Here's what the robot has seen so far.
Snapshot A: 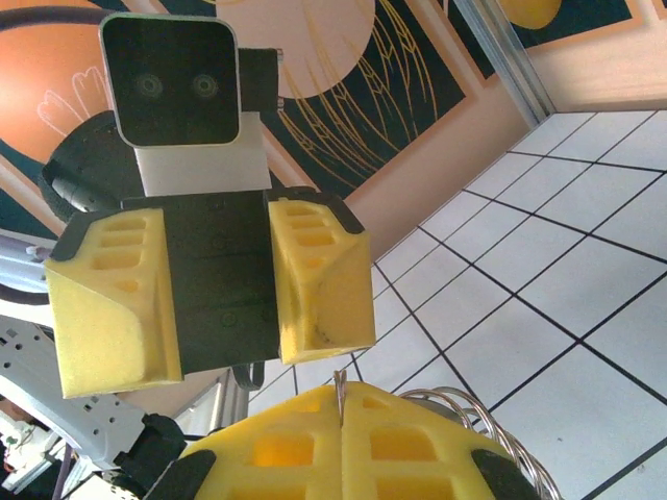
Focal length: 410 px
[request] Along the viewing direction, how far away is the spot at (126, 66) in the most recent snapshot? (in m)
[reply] 0.135 metres.
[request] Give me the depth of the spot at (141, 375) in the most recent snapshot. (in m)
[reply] 0.080 metres.
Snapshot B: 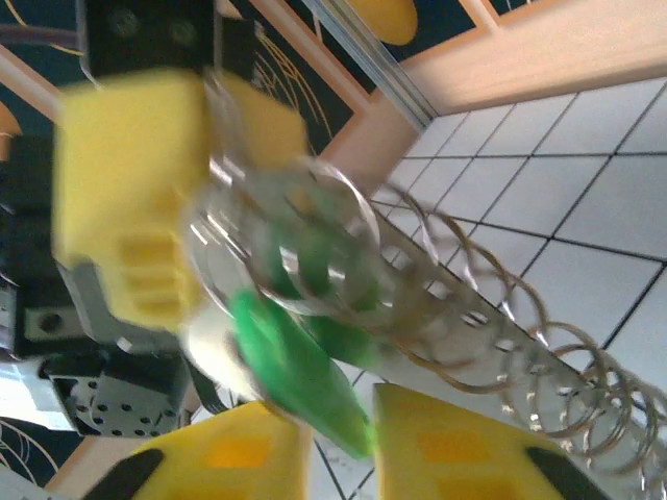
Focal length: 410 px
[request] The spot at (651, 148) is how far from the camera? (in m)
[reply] 0.354 metres.
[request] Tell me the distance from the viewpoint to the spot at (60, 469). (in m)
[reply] 0.710 metres.
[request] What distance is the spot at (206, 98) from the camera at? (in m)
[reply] 0.065 metres.
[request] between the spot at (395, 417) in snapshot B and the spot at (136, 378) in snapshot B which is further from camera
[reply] The spot at (136, 378) in snapshot B.
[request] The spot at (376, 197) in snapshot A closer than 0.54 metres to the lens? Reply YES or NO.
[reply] NO.
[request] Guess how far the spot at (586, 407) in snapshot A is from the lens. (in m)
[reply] 0.304 metres.
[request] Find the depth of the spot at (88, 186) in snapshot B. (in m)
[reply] 0.071 metres.
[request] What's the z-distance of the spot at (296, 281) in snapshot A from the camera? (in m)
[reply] 0.097 metres.
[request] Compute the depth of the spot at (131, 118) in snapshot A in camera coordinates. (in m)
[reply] 0.142 metres.
